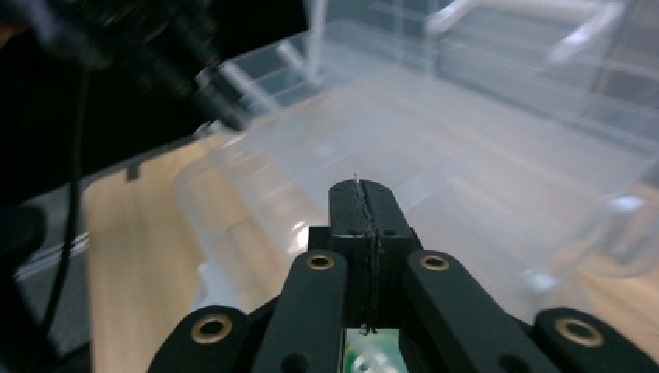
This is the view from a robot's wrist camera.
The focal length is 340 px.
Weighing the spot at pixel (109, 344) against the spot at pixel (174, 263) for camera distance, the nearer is the spot at pixel (109, 344).
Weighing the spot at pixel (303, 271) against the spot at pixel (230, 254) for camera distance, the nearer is the spot at pixel (303, 271).
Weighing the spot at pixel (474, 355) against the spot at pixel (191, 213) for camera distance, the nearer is the spot at pixel (474, 355).
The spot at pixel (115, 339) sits 32.3 cm from the camera.
